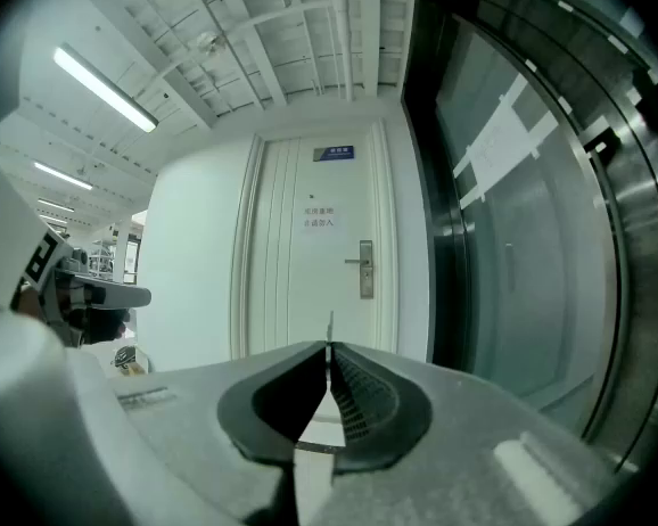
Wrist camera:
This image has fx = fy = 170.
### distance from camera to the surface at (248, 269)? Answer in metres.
Its depth is about 1.063 metres.

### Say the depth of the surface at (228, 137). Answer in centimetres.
Roughly 125.5 centimetres.

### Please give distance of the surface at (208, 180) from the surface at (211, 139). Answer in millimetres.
Roughly 600 millimetres.

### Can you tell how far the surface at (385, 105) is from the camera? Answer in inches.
Approximately 38.5 inches.

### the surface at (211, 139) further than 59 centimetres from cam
yes

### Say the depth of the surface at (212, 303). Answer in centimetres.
It's about 104.7 centimetres away.

